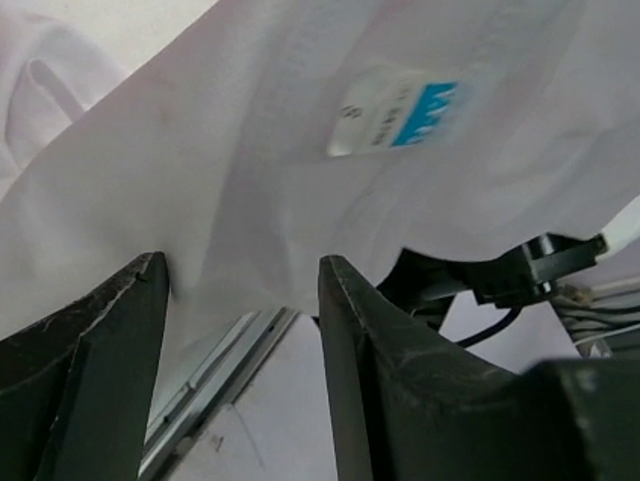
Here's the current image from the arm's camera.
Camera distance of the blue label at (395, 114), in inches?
Seen from the camera, the blue label at (395, 114) lies at a depth of 5.5 inches.
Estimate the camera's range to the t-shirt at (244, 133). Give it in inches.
The z-distance from the camera to the t-shirt at (244, 133) is 5.2 inches.
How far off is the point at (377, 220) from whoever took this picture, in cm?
Measured from the camera, the point at (377, 220) is 17.0 centimeters away.
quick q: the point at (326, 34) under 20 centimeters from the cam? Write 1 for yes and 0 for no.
1
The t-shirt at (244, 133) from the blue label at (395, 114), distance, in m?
The distance separating the t-shirt at (244, 133) and the blue label at (395, 114) is roughly 0.036 meters.
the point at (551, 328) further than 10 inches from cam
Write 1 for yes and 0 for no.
1
